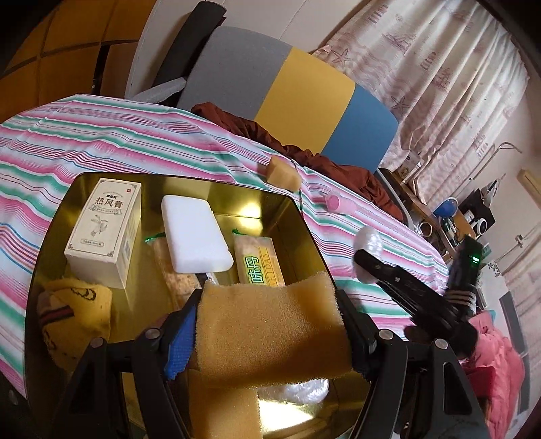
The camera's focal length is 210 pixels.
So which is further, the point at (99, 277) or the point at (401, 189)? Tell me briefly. The point at (401, 189) is further.
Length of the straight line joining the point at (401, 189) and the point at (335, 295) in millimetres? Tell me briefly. Looks like 1317 mm.
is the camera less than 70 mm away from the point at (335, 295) No
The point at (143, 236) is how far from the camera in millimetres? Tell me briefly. I'd say 199 mm.
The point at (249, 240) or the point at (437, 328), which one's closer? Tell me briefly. Should be the point at (437, 328).
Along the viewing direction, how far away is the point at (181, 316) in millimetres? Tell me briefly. It's about 83 mm away.
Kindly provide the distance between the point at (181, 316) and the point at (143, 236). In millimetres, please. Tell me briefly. That's roughly 156 mm.
